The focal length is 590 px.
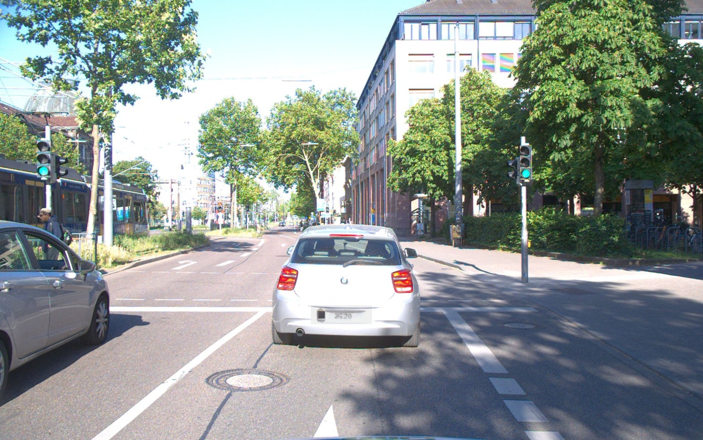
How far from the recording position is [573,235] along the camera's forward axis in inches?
899

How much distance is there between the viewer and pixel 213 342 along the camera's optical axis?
7198 millimetres

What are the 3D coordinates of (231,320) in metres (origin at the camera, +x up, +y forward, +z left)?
(-1.46, 8.72, 1.86)

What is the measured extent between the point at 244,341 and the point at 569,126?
1799cm

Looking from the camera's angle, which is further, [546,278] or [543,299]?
[546,278]

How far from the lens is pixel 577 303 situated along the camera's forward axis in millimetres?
10958

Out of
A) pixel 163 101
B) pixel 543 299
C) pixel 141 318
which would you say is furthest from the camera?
pixel 163 101

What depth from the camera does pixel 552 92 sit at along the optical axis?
19.9 meters

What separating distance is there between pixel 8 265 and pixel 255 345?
2.75 meters

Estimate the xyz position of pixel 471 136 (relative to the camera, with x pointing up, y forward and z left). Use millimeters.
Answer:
(4641, 36194, -6988)

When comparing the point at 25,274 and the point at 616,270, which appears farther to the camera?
the point at 616,270

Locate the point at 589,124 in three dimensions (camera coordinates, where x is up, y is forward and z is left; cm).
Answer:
(289, 1950, -767)

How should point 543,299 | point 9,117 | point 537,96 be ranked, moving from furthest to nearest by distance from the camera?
point 9,117 > point 537,96 > point 543,299

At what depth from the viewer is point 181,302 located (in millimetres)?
10740

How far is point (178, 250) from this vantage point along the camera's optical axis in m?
26.1

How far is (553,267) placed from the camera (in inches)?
723

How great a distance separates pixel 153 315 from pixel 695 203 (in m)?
52.2

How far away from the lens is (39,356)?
5.48 meters

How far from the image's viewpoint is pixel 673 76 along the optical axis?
20.5m

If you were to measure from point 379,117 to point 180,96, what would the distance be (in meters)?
53.7

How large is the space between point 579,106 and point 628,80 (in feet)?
5.68

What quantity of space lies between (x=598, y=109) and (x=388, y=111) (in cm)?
4679

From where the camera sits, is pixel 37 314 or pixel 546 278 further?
pixel 546 278
